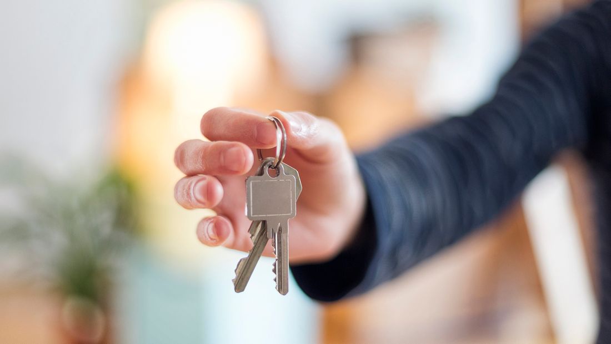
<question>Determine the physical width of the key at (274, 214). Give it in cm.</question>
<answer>Approximately 2.1 centimetres.</answer>
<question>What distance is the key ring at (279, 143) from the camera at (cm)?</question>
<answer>That's 36.3 centimetres.</answer>
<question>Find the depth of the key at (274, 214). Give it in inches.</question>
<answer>Depth: 14.4 inches.</answer>
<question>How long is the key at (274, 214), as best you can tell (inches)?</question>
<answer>Probably 2.2 inches.</answer>
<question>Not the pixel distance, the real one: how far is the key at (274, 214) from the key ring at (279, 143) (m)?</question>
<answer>It comes to 0.030 metres.</answer>
